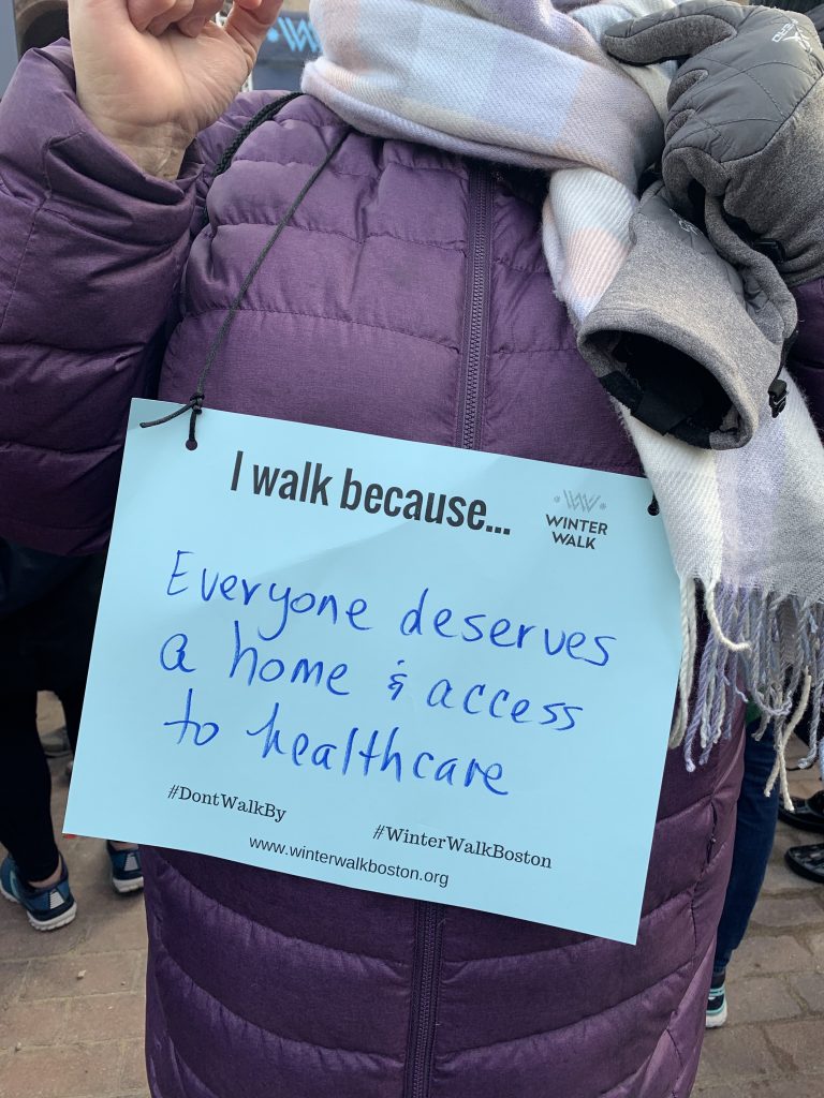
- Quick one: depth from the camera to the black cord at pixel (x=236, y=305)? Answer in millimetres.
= 670
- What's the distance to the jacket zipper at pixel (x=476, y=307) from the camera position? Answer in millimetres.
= 666
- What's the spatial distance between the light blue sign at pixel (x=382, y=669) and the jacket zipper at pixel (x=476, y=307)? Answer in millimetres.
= 182
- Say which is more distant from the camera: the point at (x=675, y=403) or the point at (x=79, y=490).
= point at (x=79, y=490)
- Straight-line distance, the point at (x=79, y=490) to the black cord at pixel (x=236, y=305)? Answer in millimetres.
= 131
